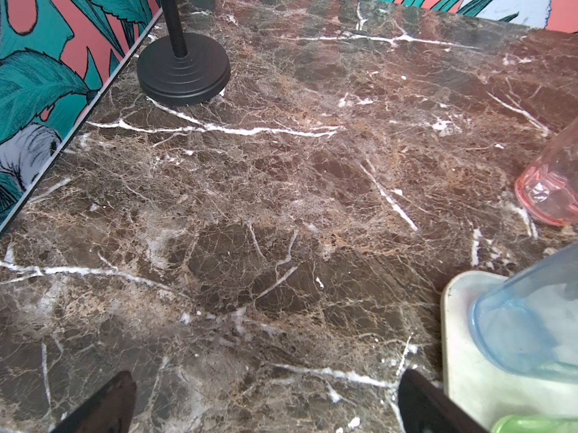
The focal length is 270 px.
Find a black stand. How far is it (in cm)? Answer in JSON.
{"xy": [182, 67], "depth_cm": 32.0}
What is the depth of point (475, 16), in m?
0.416
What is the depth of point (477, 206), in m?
0.270
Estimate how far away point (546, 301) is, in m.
0.157
